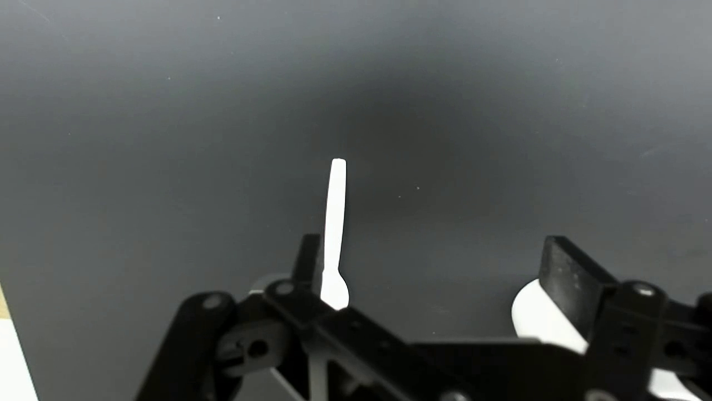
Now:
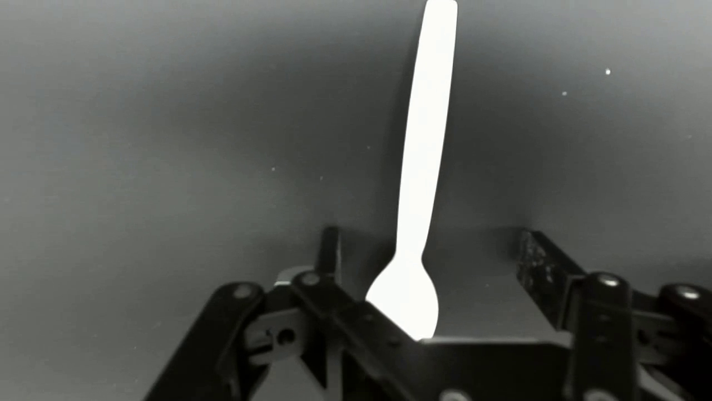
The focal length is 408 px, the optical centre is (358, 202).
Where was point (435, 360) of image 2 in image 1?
on the gripper
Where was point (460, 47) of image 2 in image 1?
[352, 174]
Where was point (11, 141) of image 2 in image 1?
[150, 210]
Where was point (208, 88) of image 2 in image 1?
[239, 189]
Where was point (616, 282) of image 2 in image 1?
on the gripper
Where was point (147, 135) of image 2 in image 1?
[211, 208]
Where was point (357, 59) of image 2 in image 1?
[306, 178]
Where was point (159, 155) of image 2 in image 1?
[216, 217]
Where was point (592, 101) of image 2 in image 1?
[417, 197]
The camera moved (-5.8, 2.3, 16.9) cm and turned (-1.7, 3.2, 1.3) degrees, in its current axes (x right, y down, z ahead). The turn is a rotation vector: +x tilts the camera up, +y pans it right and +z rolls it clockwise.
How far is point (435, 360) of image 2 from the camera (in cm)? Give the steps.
Same point in image 1: it moves with the camera, so can't triangulate
Depth ≈ 8.0 cm
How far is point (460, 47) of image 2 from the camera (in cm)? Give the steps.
Same point in image 1: (352, 174)
Lens distortion: small
Without the rotation = (352, 174) rotated by (1.7, -3.2, -1.3) degrees = (328, 162)
Disparity in x = 328 − 460 = -132 px
Pixels from centre = 328 − 358 = -30 px
Depth = (focal length × move right − pixels from centre × move ahead) / disparity = (408 × (-5.8) − (-30) × 16.9) / (-132) = (-2366.4 − (-507)) / (-132) = -1859.4 / (-132) = 14.1 cm
